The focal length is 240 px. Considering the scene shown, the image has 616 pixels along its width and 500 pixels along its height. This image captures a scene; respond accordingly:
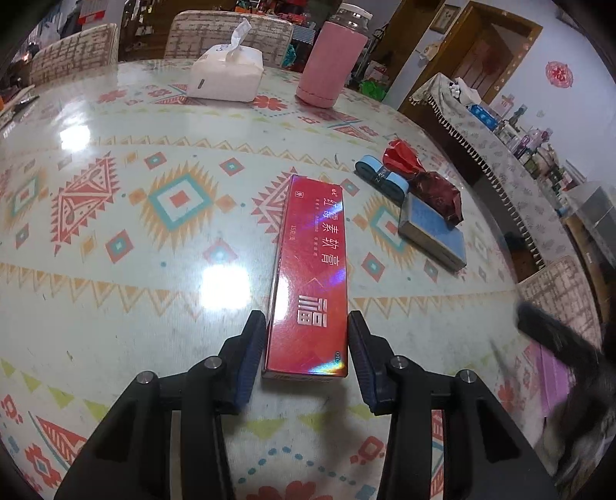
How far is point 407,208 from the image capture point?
21.6cm

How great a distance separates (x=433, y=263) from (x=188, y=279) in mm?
215

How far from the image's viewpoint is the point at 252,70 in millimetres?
222

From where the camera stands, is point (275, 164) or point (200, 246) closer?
point (200, 246)

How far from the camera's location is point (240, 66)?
0.212 meters

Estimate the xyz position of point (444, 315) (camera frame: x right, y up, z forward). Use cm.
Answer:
(12.4, -5.4, 18.2)

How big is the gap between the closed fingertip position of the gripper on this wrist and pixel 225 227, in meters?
0.080

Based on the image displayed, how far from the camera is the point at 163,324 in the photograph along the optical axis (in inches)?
4.25

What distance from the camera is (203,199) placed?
159 mm

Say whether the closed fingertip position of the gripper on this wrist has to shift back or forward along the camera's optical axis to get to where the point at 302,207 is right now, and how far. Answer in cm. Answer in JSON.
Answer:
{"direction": "forward", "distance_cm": 2.0}

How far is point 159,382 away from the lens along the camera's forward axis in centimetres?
6.4

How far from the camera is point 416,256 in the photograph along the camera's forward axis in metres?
0.208

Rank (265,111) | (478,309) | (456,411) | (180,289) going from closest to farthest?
(456,411)
(180,289)
(478,309)
(265,111)

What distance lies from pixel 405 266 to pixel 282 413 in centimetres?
15.3

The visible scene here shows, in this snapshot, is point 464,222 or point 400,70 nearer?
point 464,222

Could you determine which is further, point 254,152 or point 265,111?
point 265,111

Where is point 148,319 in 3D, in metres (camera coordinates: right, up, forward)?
(-0.087, -0.035, 0.106)

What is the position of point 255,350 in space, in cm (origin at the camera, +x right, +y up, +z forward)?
(-2.2, -4.1, 9.5)

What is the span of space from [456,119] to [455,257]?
1.354 metres

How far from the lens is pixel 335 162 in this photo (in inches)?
9.55

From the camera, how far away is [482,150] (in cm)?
89.1

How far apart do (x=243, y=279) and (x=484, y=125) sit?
4.604ft

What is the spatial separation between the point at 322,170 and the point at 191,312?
17.7 cm

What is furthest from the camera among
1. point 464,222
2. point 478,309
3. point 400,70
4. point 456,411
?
point 400,70

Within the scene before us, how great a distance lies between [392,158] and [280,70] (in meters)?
0.340

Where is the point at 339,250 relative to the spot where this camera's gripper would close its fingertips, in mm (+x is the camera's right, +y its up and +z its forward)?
(20, 38, 9)

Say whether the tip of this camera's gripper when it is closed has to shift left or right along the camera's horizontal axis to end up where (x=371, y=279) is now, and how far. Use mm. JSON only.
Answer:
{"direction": "right", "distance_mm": 49}
